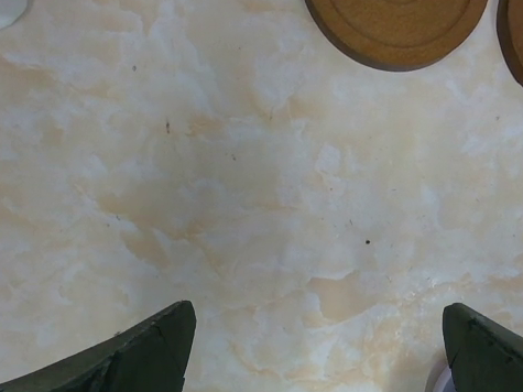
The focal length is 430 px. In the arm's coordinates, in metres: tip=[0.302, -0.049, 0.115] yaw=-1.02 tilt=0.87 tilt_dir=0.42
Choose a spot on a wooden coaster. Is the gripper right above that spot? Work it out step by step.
Wooden coaster: at (388, 32)
Where the gripper would land: (293, 290)
Gap right in the picture ≈ 0.051 m
Gap up in the picture ≈ 0.145 m
Picture right, in the arm's axes = (cos(yaw), sin(yaw)) = (cos(-1.02), sin(-1.02)) = (0.523, -0.852)
Picture up, in the arm's axes = (-sin(yaw), cos(yaw)) = (0.852, 0.523)
Move = gap right × picture right + gap up × picture up = 0.051 × (0.523, -0.852) + 0.145 × (0.852, 0.523) = (0.150, 0.032) m
Goal = tip + move = (0.302, -0.049) + (0.150, 0.032) = (0.452, -0.017) m
Length of the move = √(0.150² + 0.032²) = 0.153 m
Lined up (within 0.02 m)? 0.153 ≥ 0.02, so no
